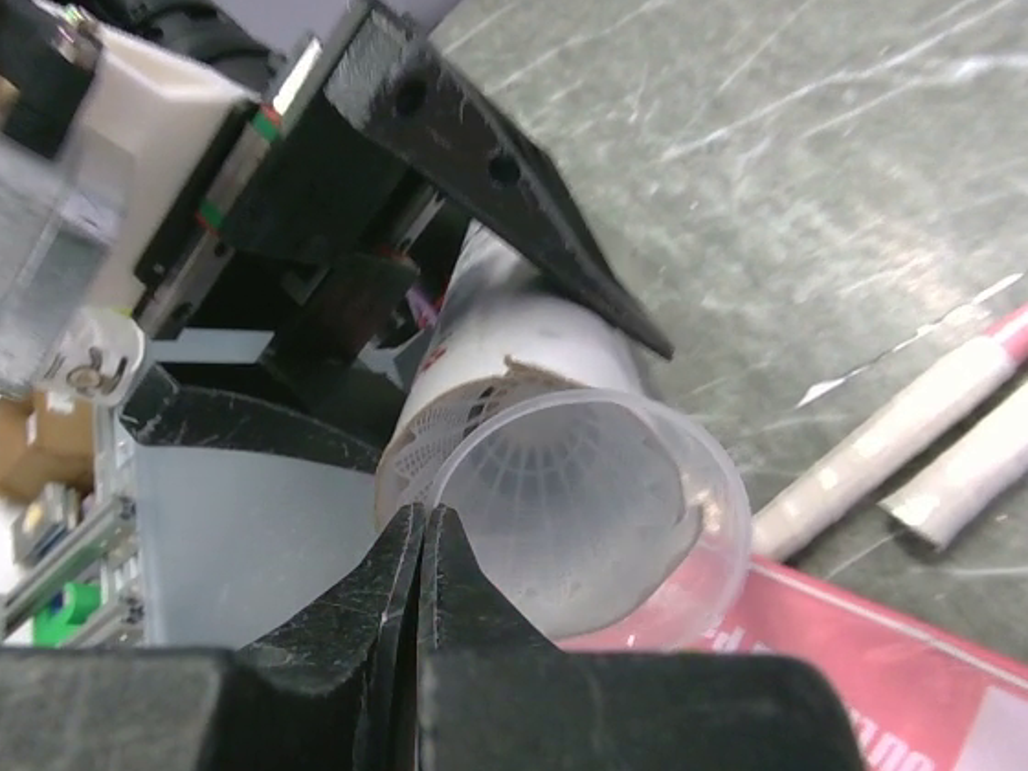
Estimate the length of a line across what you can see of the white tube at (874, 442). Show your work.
Real size ~ 2.5 cm
Edges: (860, 425), (896, 469)
Apparent size = sqrt((896 - 860)**2 + (469 - 425)**2) = 57 px
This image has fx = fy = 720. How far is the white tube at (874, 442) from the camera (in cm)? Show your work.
Distance from the camera = focal length * real size / apparent size = 720 * 2.5 / 57 = 31.6 cm
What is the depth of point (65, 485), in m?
2.376
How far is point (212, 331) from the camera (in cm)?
19.8
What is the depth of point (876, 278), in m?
0.371
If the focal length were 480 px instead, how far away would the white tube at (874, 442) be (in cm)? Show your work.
Distance from the camera = focal length * real size / apparent size = 480 * 2.5 / 57 = 21.1 cm
